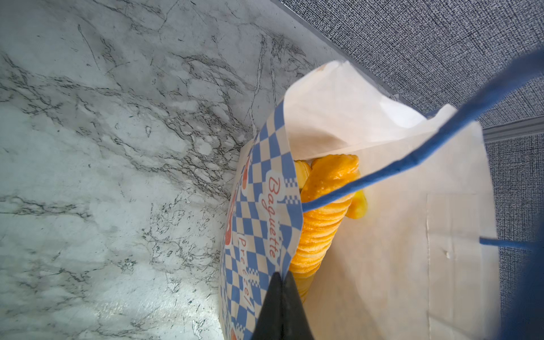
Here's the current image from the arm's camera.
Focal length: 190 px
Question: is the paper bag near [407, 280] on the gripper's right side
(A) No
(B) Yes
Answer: B

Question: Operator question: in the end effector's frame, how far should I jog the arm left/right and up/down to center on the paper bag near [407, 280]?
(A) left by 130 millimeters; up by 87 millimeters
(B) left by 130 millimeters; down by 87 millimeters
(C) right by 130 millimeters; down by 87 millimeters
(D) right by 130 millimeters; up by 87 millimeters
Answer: C

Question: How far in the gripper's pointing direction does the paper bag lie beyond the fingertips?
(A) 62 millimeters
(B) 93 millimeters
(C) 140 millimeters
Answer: A

